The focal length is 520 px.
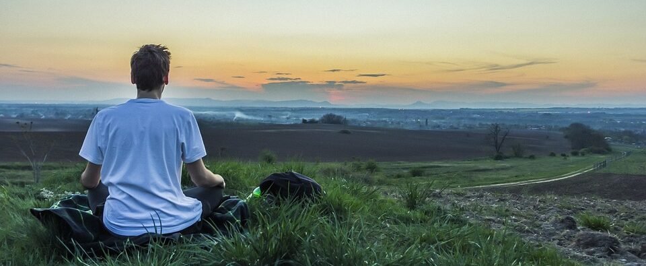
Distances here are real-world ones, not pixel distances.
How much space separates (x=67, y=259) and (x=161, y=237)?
0.59 meters

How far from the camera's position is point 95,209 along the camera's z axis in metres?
3.38

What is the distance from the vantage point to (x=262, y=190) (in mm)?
4164

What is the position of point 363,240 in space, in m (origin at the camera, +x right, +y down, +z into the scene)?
(0.25, 0.67, 3.30)

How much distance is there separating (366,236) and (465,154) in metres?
55.5

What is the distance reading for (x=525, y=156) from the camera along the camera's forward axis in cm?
5247

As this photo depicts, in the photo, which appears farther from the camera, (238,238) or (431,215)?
(431,215)

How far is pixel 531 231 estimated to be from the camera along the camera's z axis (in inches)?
205

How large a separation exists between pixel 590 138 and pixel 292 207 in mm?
58643

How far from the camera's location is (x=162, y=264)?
2.67m

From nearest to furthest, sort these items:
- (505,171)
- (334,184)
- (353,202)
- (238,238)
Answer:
(238,238) < (353,202) < (334,184) < (505,171)

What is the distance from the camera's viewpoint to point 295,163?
21.5ft

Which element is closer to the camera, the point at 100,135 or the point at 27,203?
the point at 100,135

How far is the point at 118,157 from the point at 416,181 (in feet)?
15.2

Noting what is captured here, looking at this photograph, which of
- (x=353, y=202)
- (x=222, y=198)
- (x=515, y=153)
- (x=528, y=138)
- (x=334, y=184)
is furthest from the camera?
(x=528, y=138)

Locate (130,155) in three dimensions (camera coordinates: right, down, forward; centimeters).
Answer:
(-106, 12, 288)

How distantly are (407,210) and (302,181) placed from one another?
4.60 feet

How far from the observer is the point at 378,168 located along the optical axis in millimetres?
23578

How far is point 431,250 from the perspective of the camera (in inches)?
124

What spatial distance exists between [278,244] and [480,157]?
5289 cm

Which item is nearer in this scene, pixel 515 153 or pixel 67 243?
pixel 67 243

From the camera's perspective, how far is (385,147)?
5781 centimetres

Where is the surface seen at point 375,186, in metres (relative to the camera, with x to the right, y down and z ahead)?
(0.74, 0.76, 7.43)
